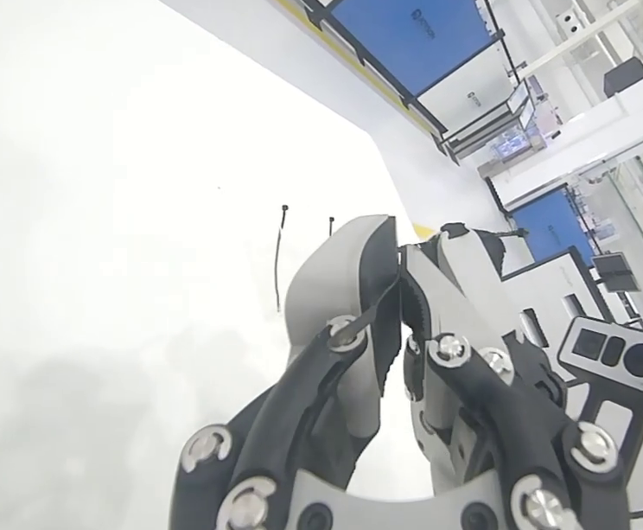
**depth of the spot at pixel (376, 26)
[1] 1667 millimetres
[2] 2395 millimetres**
[2]

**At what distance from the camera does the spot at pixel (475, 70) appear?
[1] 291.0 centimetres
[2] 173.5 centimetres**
[1]

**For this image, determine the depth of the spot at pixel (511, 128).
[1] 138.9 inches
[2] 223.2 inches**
[1]

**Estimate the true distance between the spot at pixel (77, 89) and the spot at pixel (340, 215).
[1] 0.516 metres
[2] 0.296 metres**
[2]

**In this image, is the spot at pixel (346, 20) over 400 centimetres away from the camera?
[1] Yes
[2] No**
[2]

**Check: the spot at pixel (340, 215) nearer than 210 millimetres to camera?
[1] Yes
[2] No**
[2]

